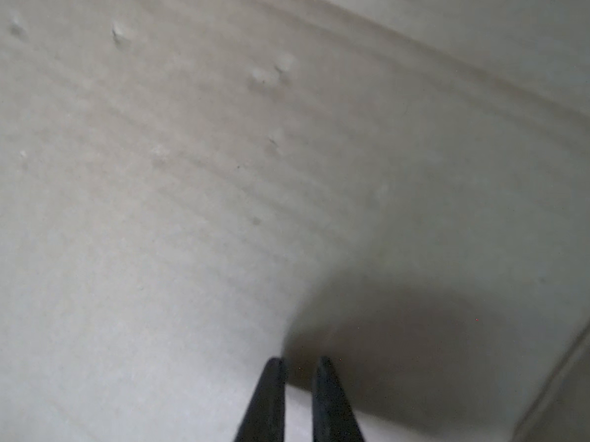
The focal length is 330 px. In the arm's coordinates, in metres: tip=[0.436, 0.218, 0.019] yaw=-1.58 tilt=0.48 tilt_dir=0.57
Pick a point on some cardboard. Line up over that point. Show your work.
Cardboard: pixel (199, 155)
Going straight down, the gripper lands at: (302, 359)
Offset right in the picture ≈ -0.033 m
Offset up in the picture ≈ 0.059 m
Picture right, in the arm's axes = (cos(yaw), sin(yaw)) = (cos(-1.58), sin(-1.58)) = (-0.009, -1.000)
Picture up, in the arm's axes = (-sin(yaw), cos(yaw)) = (1.000, -0.009)
Move = offset right * picture right + offset up * picture up = -0.033 * (-0.009, -1.000) + 0.059 * (1.000, -0.009) = (0.059, 0.032) m
New position = tip + move = (0.436, 0.218) + (0.059, 0.032) = (0.495, 0.250) m
Length of the move = sqrt(0.059^2 + 0.032^2) = 0.067 m
Already lined up (within 0.02 m)? 0.067 >= 0.02, so no
